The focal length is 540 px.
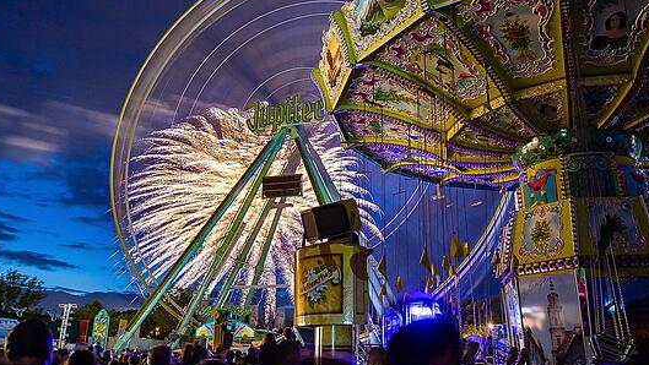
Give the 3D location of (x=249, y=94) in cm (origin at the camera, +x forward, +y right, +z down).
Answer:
(2594, -352, -416)

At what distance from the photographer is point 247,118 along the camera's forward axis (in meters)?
25.1

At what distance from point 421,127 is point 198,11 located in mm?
12997

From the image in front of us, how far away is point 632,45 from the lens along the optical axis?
39.5ft

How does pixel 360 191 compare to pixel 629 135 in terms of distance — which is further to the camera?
pixel 360 191

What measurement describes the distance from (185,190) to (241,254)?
3970 mm

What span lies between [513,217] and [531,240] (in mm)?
1230

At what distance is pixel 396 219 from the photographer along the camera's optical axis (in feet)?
98.5

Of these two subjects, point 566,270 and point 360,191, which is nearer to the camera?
point 566,270

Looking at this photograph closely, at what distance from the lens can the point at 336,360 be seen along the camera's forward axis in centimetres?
246

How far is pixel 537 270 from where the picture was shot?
14.6 meters

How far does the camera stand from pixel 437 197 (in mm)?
16977

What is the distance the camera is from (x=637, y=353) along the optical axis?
1301 centimetres

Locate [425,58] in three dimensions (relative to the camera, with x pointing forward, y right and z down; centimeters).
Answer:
(1328, 249, -309)

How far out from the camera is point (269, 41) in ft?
82.5

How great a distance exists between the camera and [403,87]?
14.7 m

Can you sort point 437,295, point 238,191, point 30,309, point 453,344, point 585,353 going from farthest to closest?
point 30,309
point 238,191
point 437,295
point 585,353
point 453,344

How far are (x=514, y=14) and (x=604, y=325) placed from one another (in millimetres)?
8108

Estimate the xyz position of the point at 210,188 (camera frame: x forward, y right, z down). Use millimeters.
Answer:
(24777, -5092, 241)

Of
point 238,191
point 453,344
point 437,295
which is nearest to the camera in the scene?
point 453,344

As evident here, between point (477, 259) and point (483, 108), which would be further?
point (477, 259)

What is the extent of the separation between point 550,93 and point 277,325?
84.4 ft

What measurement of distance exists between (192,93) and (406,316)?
1497 centimetres
